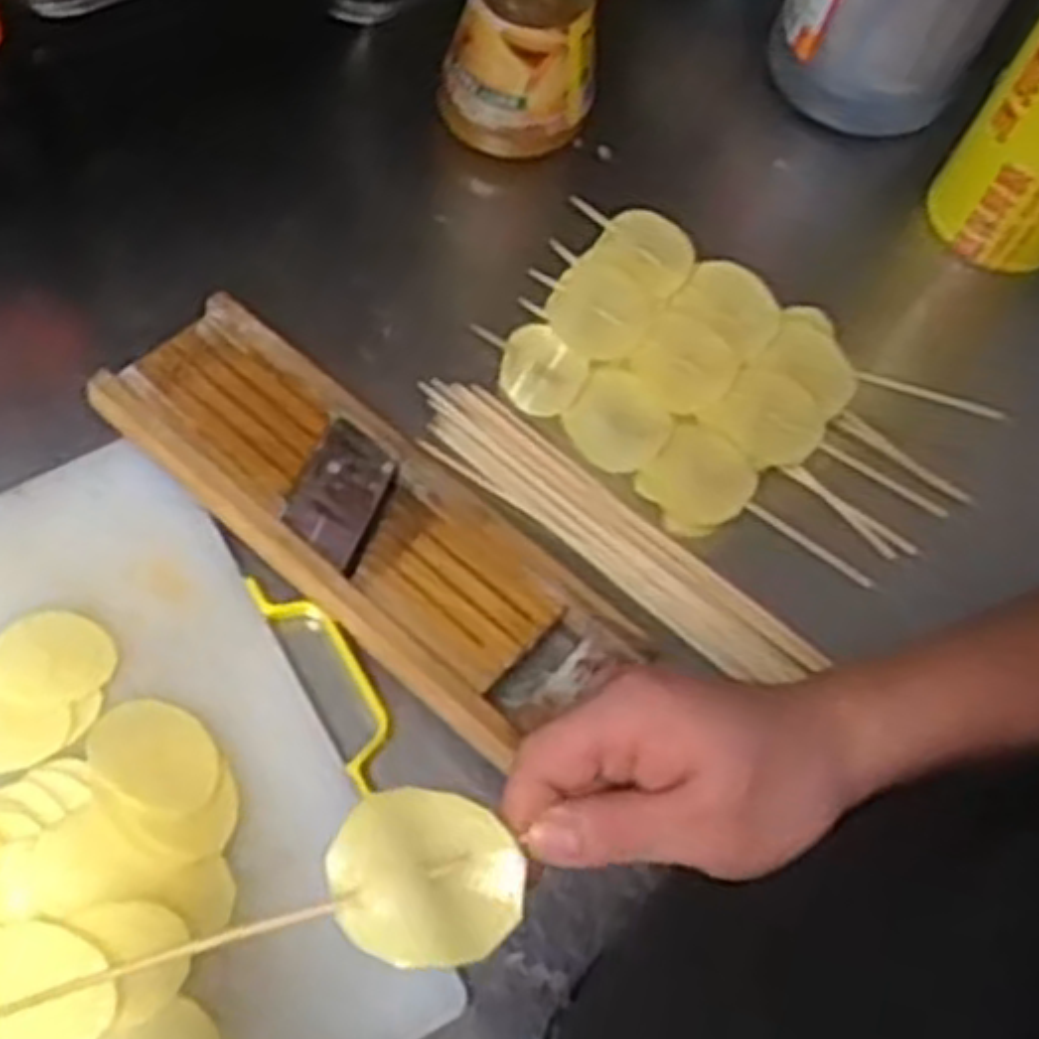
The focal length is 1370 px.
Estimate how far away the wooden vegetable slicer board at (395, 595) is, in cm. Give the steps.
Edges: (156, 346), (568, 702)
Actual size ≈ 28.1 cm
Size in the image = √((568 − 156)² + (702 − 346)²) = 544 px
Distance from the camera = focal length × actual size / size in the image = 1370 × 28.1 / 544 = 70.8 cm
